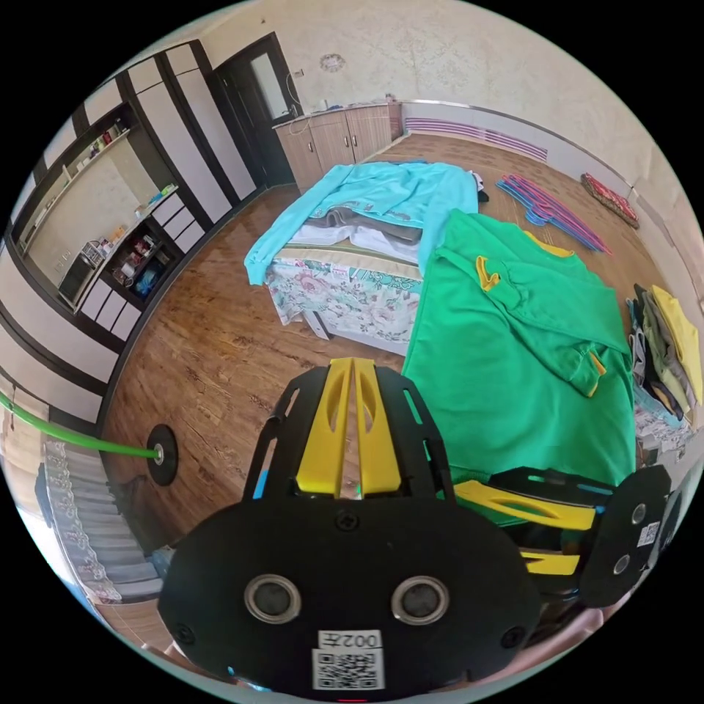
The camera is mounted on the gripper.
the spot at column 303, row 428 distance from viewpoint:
7.8 centimeters
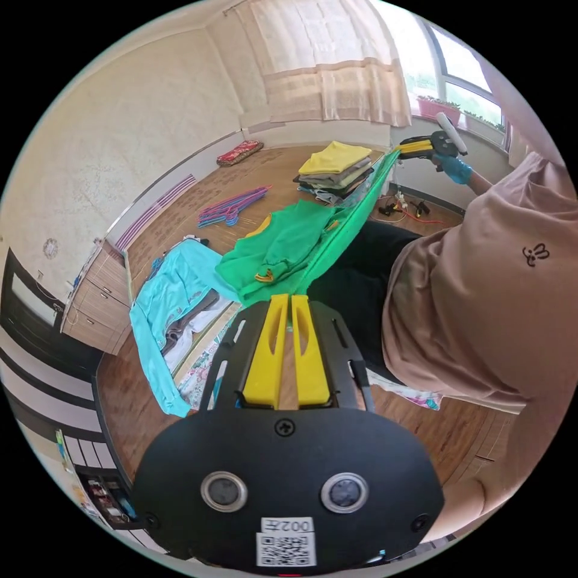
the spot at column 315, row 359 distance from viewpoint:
7.6 centimeters
